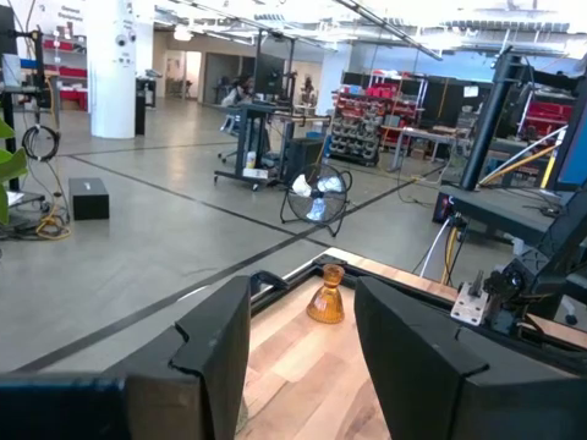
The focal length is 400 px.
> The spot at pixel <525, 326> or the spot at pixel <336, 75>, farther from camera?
the spot at pixel <336, 75>
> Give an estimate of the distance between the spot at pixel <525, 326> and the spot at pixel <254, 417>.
581 millimeters
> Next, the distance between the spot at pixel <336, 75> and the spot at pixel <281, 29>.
1061 millimeters
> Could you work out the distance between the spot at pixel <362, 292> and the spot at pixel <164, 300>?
2505 millimeters
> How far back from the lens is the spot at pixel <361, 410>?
519 millimeters
